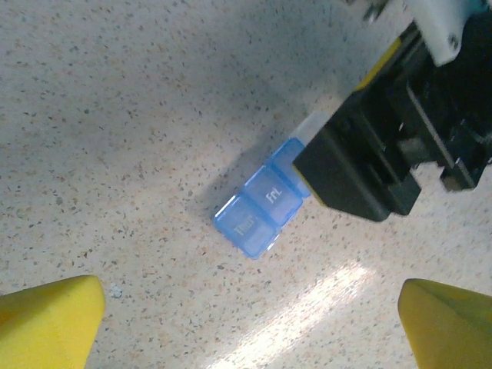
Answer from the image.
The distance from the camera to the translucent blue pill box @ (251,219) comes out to twenty centimetres.
